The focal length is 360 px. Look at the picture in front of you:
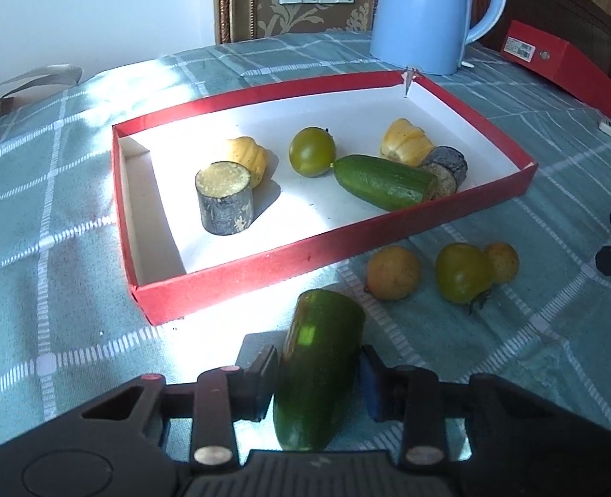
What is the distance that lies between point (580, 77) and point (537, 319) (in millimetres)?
655

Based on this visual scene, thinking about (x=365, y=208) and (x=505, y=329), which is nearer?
(x=505, y=329)

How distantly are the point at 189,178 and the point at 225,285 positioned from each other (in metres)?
0.119

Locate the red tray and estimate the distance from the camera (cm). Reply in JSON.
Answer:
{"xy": [283, 272], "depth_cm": 19.3}

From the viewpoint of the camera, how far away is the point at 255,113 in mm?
317

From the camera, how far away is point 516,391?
0.077m

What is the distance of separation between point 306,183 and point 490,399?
20.9 centimetres

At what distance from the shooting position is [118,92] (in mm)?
389

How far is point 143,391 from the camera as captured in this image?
0.082 m

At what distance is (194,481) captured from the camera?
5.1 cm

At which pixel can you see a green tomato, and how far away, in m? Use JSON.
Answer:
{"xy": [312, 151], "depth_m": 0.246}

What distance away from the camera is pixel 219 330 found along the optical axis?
0.179 meters

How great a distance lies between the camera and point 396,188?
222 mm

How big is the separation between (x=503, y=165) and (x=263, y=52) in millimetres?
392

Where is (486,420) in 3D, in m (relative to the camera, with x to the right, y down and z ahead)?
(0.040, 0.038, 0.066)

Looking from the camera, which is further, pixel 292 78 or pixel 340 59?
pixel 340 59

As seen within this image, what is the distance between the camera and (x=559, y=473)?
4.3cm

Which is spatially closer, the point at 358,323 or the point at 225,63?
the point at 358,323

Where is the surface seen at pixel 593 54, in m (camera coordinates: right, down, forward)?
(1.559, -1.095, 1.278)
